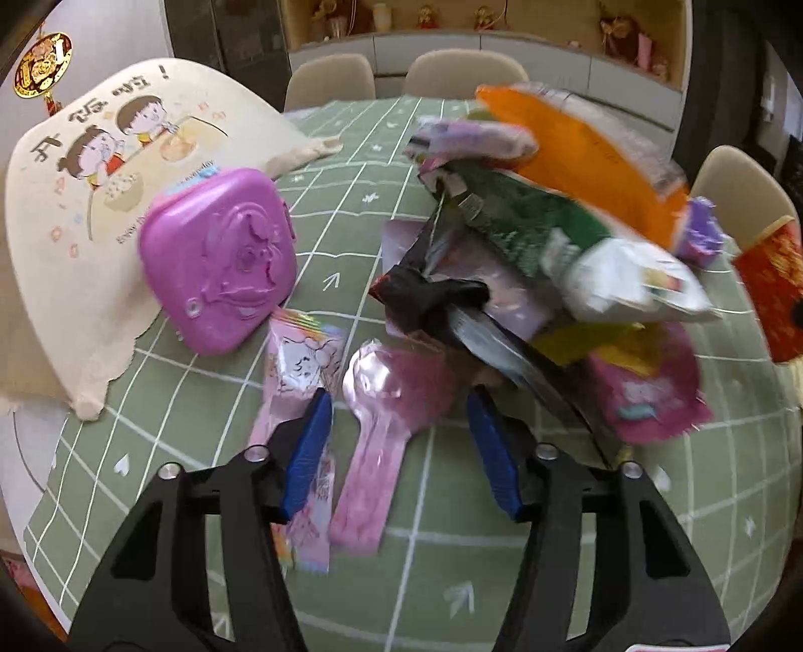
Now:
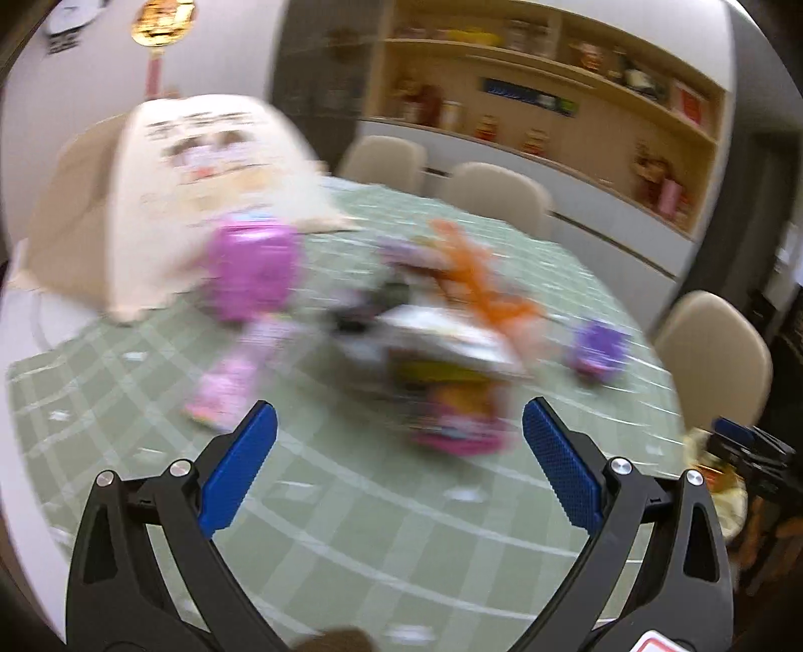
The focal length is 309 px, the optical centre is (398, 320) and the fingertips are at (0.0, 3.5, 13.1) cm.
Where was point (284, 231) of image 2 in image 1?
[240, 177]
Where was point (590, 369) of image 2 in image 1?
[696, 256]
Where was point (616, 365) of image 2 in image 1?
[714, 247]
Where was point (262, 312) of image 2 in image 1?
[263, 314]
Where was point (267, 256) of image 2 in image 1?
[233, 225]
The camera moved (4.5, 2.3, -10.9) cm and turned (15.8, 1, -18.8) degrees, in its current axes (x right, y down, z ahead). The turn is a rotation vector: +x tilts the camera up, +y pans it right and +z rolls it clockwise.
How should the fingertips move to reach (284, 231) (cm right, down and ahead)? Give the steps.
In image 1: (240, 177)
Lens distortion: too large to triangulate
Depth by eye ≈ 24.8 cm
Right of the camera ≈ -9.9 cm
Down from the camera ≈ -7.7 cm
From the fingertips = (right, down, depth) - fingertips = (-9.9, -7.7, 24.8) - (0.0, 3.5, 13.1) = (-9.9, -11.2, 11.7) cm
Would closing now pinch that exact spot? no
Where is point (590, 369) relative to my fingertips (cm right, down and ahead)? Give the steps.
In image 1: (696, 256)
Lens distortion: too large to triangulate
Depth by eye ≈ 27.0 cm
Right of the camera ≈ 19.7 cm
Down from the camera ≈ 5.1 cm
From the fingertips = (right, down, depth) - fingertips = (19.7, 5.1, 27.0) - (0.0, 3.5, 13.1) = (19.7, 1.6, 13.9) cm
Would closing now pinch that exact spot? no
